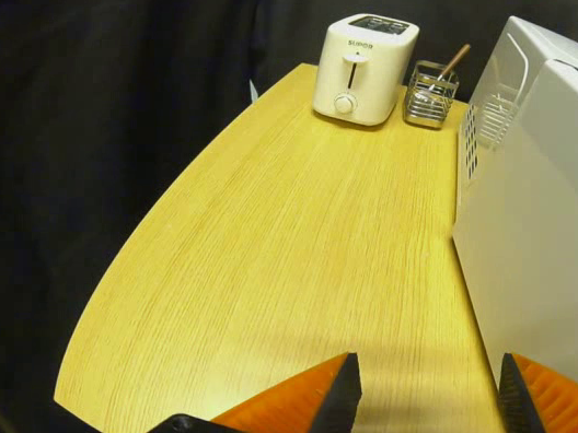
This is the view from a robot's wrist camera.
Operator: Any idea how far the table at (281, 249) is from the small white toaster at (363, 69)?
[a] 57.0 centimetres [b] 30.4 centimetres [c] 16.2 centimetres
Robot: b
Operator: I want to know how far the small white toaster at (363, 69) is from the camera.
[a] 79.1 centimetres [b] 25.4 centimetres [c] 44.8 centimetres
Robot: c
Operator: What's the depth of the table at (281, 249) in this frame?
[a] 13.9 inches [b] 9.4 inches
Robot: a
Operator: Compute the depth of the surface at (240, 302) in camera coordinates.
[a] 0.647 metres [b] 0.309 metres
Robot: b
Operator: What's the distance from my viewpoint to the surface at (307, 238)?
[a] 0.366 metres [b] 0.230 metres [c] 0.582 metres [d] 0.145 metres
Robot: a
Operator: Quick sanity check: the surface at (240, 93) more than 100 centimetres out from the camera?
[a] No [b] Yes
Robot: a
